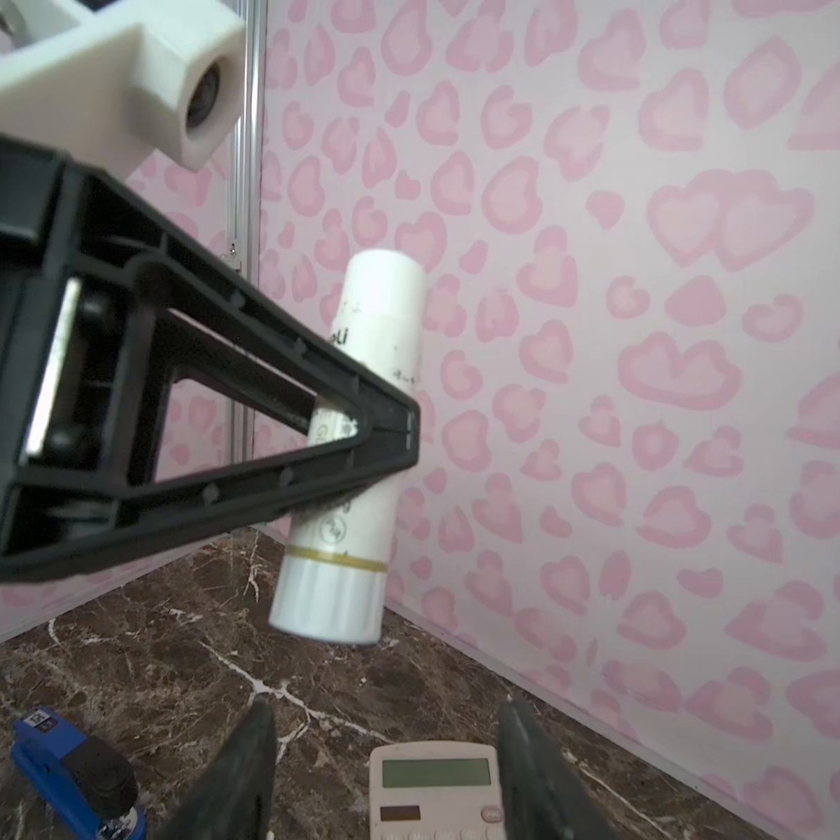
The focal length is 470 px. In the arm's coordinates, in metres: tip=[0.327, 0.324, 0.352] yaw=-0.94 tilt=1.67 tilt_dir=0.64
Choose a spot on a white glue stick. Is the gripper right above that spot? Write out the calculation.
White glue stick: at (343, 530)
Where the gripper would land: below the image
Gap right in the image ~ -0.010 m
Gap up in the image ~ 0.018 m
Image right, in the arm's axes = (cos(yaw), sin(yaw)) = (cos(-0.94), sin(-0.94)) = (0.590, -0.808)
Image up, in the arm's axes = (-sin(yaw), cos(yaw)) = (0.808, 0.590)
Move = gap right * image right + gap up * image up = -0.010 * (0.590, -0.808) + 0.018 * (0.808, 0.590) = (0.009, 0.019) m
Goal = tip + move = (0.327, 0.324) + (0.009, 0.019) = (0.336, 0.343) m
Distance to move = sqrt(0.009**2 + 0.019**2) = 0.021 m
Lined up (within 0.02 m)? 0.021 >= 0.02, so no
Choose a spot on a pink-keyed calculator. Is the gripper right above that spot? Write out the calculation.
Pink-keyed calculator: at (432, 789)
Where the gripper would land: below the image
Gap right in the image ~ 0.078 m
Gap up in the image ~ 0.202 m
Image right, in the arm's axes = (cos(yaw), sin(yaw)) = (cos(-0.94), sin(-0.94)) = (0.590, -0.808)
Image up, in the arm's axes = (-sin(yaw), cos(yaw)) = (0.808, 0.590)
Move = gap right * image right + gap up * image up = 0.078 * (0.590, -0.808) + 0.202 * (0.808, 0.590) = (0.209, 0.056) m
Goal = tip + move = (0.327, 0.324) + (0.209, 0.056) = (0.536, 0.380) m
Distance to move = sqrt(0.209**2 + 0.056**2) = 0.216 m
Lined up (within 0.02 m)? 0.216 >= 0.02, so no
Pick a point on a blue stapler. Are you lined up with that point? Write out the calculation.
Blue stapler: at (72, 771)
Where the gripper would land: below the image
Gap right in the image ~ -0.209 m
Gap up in the image ~ 0.181 m
Image right, in the arm's axes = (cos(yaw), sin(yaw)) = (cos(-0.94), sin(-0.94)) = (0.590, -0.808)
Image up, in the arm's axes = (-sin(yaw), cos(yaw)) = (0.808, 0.590)
Move = gap right * image right + gap up * image up = -0.209 * (0.590, -0.808) + 0.181 * (0.808, 0.590) = (0.023, 0.276) m
Goal = tip + move = (0.327, 0.324) + (0.023, 0.276) = (0.350, 0.600) m
Distance to move = sqrt(0.023**2 + 0.276**2) = 0.277 m
Lined up (within 0.02 m)? 0.277 >= 0.02, so no
